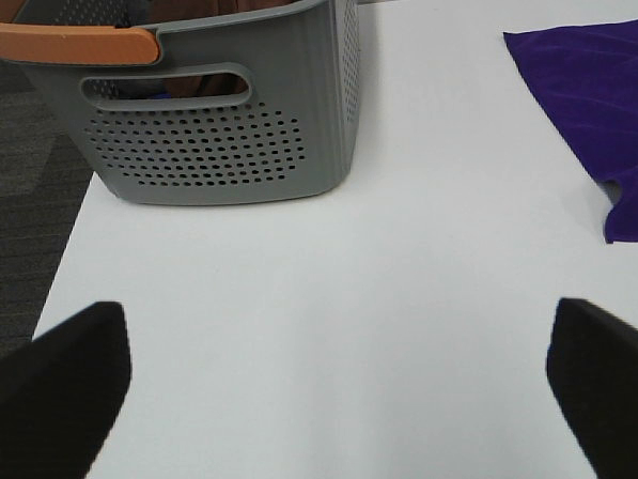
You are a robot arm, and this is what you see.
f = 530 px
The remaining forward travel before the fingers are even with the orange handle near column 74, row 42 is 25.9 cm.
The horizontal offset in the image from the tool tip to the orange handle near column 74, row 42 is 16.8 cm left.
